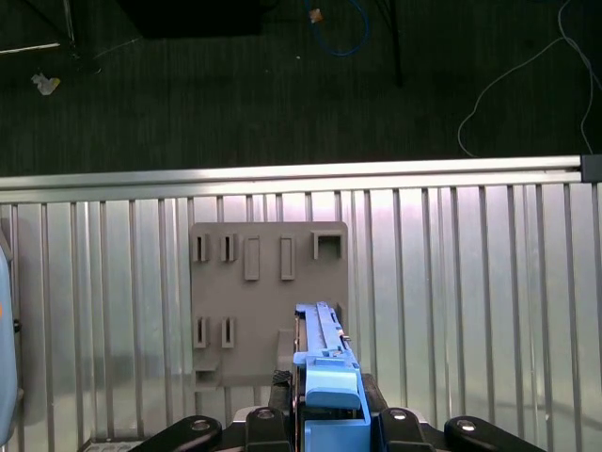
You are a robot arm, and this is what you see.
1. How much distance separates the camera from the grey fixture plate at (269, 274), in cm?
The depth is 48.9 centimeters.
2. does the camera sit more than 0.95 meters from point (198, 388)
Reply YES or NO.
NO
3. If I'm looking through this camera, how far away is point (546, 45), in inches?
Estimated at 53.7 inches.
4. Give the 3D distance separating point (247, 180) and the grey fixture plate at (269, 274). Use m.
About 0.130 meters, straight-line.
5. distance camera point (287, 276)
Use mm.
About 484 millimeters from the camera.
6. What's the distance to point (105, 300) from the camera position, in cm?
Its depth is about 49.7 centimeters.
